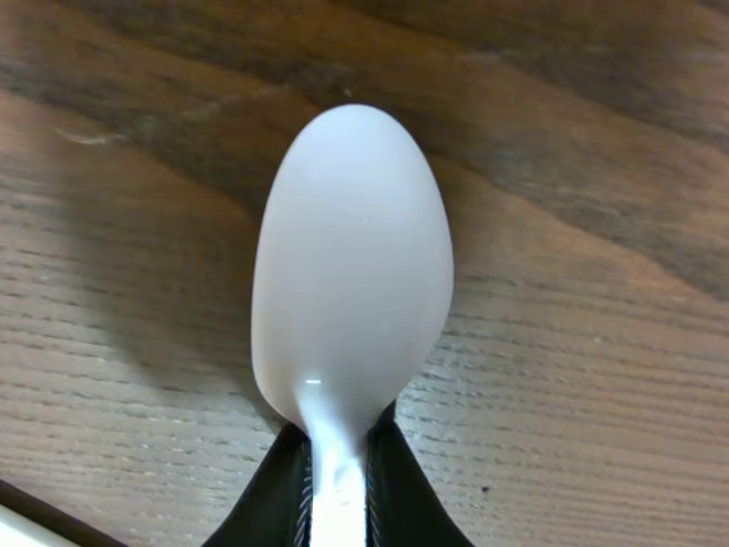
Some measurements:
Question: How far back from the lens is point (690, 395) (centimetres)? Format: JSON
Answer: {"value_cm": 10.1}

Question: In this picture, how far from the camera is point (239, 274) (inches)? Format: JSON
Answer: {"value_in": 3.1}

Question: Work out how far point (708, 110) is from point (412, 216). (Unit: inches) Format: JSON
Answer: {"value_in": 1.7}

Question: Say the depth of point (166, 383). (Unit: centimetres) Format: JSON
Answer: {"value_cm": 8.7}

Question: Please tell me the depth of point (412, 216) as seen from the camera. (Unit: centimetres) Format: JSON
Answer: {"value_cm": 7.4}

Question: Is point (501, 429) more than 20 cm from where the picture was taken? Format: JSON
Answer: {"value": false}

